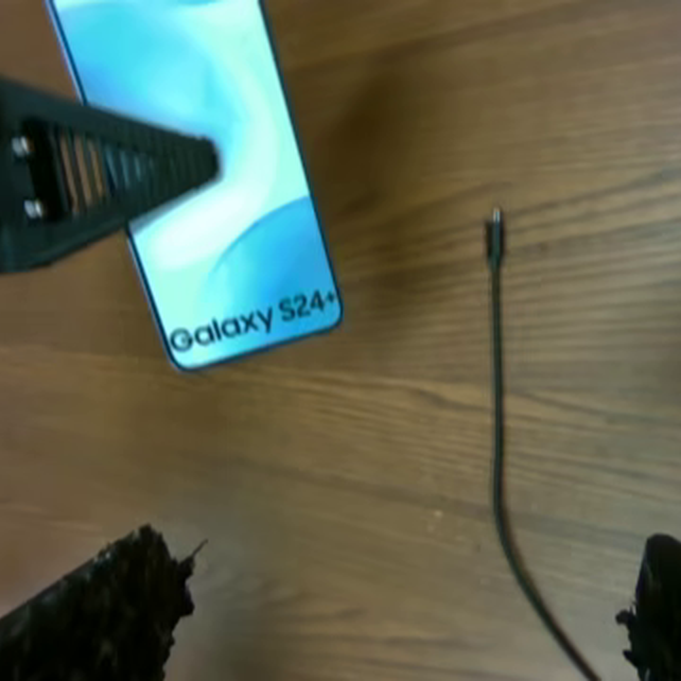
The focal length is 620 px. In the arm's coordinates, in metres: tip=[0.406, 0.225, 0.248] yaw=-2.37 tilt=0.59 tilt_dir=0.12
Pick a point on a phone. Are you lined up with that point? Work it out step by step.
Phone: pixel (169, 57)
Spot straight below the gripper: (646, 369)
Gap right in the image ≈ -0.155 m
Gap up in the image ≈ 0.129 m
Image right, in the arm's axes = (cos(yaw), sin(yaw)) = (cos(-2.37), sin(-2.37)) = (-0.717, -0.697)
Image up, in the arm's axes = (-sin(yaw), cos(yaw)) = (0.697, -0.717)
Move = gap right * image right + gap up * image up = -0.155 * (-0.717, -0.697) + 0.129 * (0.697, -0.717) = (0.201, 0.016) m
Goal = tip + move = (0.406, 0.225) + (0.201, 0.016) = (0.607, 0.241) m
Distance to move = sqrt(0.201^2 + 0.016^2) = 0.202 m
Lined up (within 0.02 m)? 0.202 >= 0.02, so no
